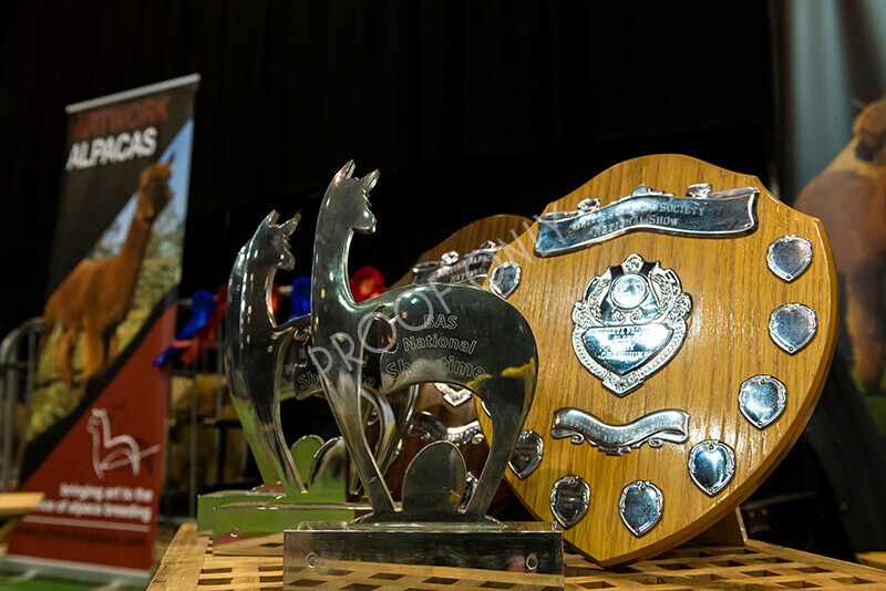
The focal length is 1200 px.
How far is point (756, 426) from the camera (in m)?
0.973
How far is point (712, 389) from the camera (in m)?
1.003
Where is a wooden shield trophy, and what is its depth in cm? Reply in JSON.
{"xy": [665, 351], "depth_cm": 103.8}
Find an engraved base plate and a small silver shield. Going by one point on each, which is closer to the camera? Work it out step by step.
Engraved base plate: at (425, 549), depth: about 91.1 cm
Small silver shield: at (630, 323), depth: about 106.6 cm
Comparison: 91.1 < 106.6
Closer: engraved base plate
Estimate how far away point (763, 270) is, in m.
1.019
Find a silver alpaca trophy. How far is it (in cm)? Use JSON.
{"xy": [407, 362], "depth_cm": 96.0}
